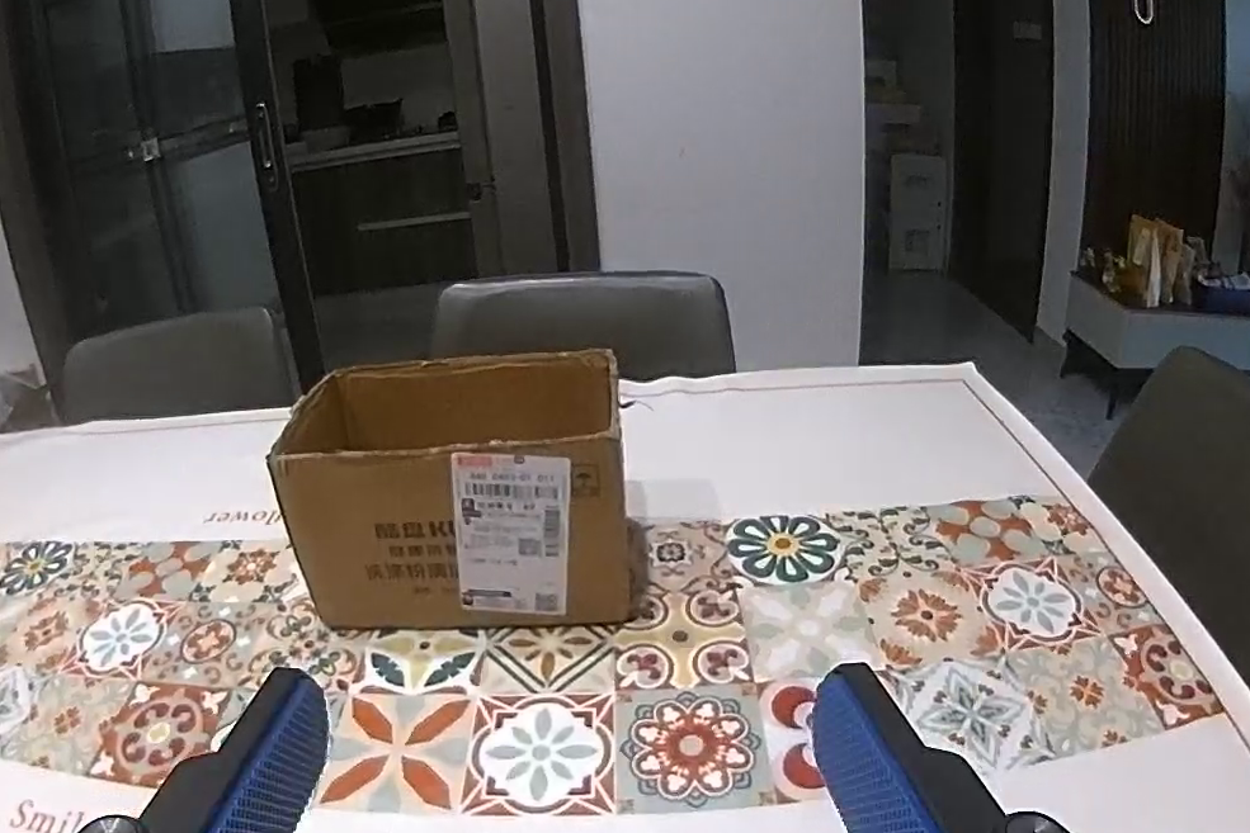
> Using clock directions with 12 straight ahead, is the patterned cloth at pixel (x=1010, y=634) nearer 9 o'clock or 3 o'clock for someone in front of the camera facing it?
9 o'clock
> Hooking the patterned cloth at pixel (x=1010, y=634) and towing it rightward across the picture would take it which way, toward the centre or away from the centre?
away from the centre
